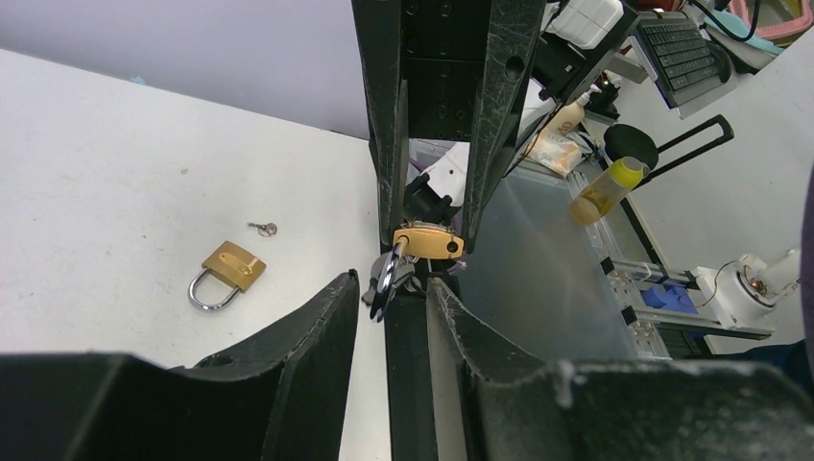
The real-world width of the brass padlock located at (232, 264) is close to 2.4in.
From one end to the other, the brass padlock located at (232, 264) is roughly 3.8in.
The brass padlock located at (232, 264) is at a depth of 22.0in.
